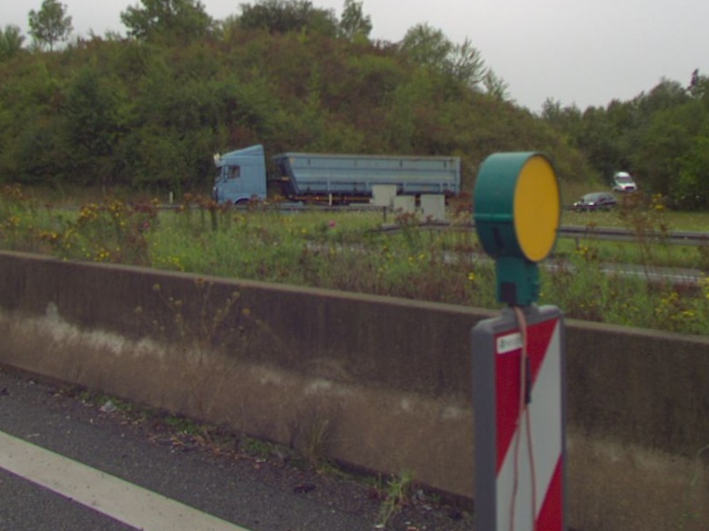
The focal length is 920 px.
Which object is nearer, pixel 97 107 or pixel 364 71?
pixel 97 107

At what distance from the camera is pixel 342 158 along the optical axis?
165 ft

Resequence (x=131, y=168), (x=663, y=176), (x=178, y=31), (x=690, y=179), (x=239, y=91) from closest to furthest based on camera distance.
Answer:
(x=690, y=179) → (x=663, y=176) → (x=131, y=168) → (x=239, y=91) → (x=178, y=31)

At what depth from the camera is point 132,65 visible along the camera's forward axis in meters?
67.8

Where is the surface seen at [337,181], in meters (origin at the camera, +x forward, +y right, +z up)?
(50.30, -1.03, 4.50)

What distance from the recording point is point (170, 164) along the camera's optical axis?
2284 inches

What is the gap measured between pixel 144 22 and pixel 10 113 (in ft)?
53.8

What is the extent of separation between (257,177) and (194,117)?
12947 millimetres

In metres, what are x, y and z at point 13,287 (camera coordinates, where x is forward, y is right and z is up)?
(6.63, -2.53, -0.17)

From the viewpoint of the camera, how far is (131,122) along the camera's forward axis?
59513 mm

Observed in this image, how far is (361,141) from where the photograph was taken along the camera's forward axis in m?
63.1

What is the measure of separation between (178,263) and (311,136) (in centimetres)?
5709

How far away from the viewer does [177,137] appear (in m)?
60.2

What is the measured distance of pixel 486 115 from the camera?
74.2 meters

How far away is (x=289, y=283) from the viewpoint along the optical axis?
6.00 meters

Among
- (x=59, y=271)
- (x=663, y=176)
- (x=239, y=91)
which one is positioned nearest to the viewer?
(x=59, y=271)

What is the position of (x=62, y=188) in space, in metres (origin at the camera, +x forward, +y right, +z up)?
(58.65, -19.26, 4.80)

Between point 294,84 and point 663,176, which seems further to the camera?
point 294,84

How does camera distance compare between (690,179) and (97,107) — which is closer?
(690,179)

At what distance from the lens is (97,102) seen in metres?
58.6

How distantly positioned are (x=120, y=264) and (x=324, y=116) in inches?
2378

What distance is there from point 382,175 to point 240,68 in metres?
23.4

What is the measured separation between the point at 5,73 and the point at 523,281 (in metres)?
74.9
